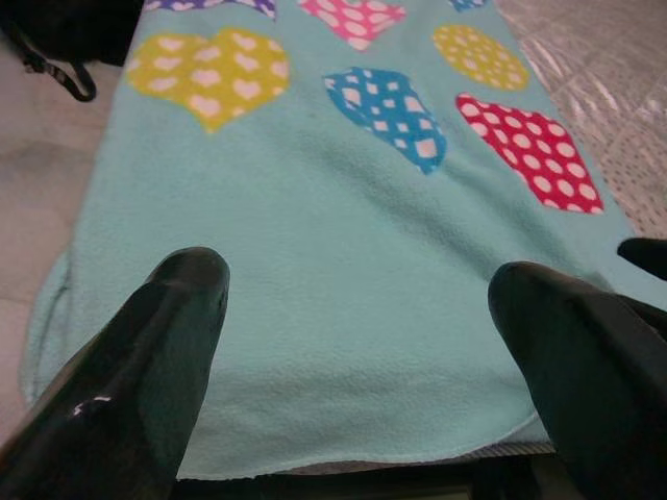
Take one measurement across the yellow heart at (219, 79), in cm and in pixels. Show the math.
Actual size ≈ 12.1 cm
Edge pixels: (134, 87), (288, 74)
Size in pixels = √((288 − 134)² + (87 − 74)²) = 155 px
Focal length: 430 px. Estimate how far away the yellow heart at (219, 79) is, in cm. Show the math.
Distance = focal length × actual size / size in pixels = 430 × 12.1 / 155 = 33.6 cm
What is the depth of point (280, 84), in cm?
34.8
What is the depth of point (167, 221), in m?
0.245
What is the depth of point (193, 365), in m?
0.078
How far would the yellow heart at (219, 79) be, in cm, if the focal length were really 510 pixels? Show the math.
Distance = focal length × actual size / size in pixels = 510 × 12.1 / 155 = 39.8 cm
